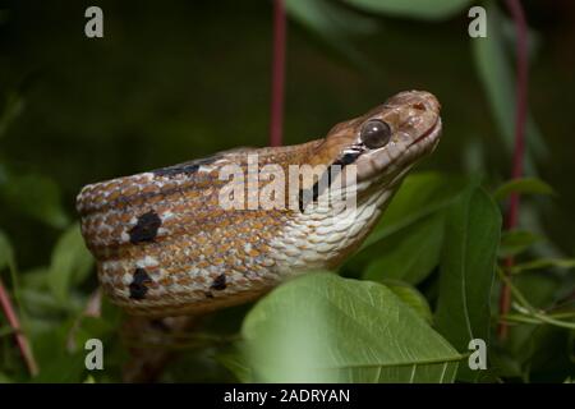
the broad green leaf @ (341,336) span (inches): 2.0
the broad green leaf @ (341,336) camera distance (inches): 11.1
